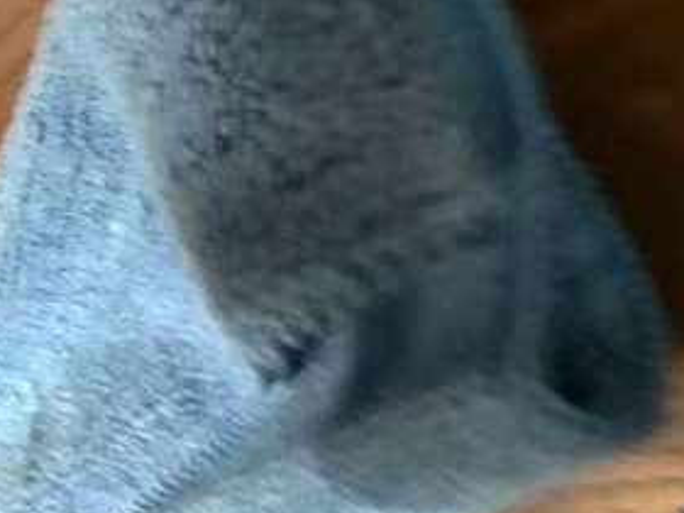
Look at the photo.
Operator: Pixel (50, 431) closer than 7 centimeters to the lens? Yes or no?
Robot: no
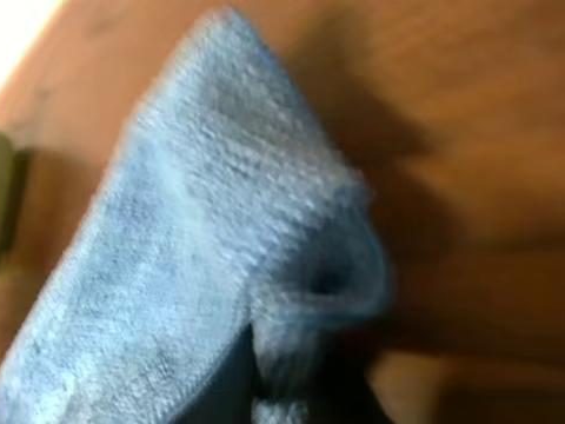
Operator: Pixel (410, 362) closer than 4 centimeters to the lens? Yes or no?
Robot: no
